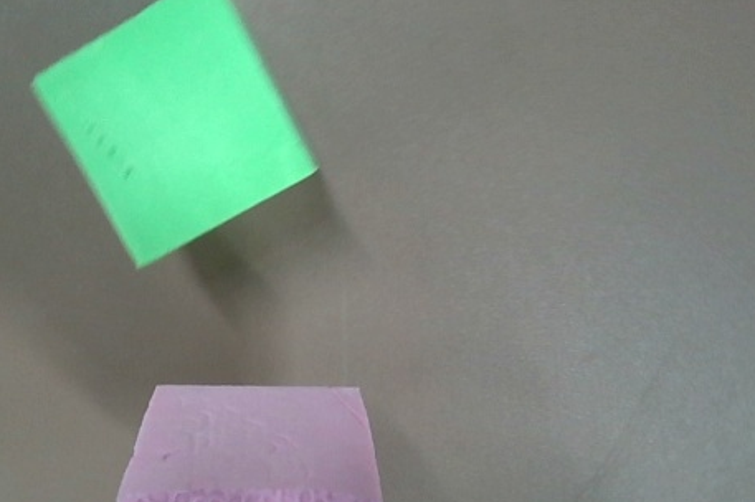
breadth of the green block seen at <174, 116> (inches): 2.4
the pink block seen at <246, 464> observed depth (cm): 14.3
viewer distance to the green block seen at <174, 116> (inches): 7.1
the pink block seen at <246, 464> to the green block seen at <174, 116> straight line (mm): 99
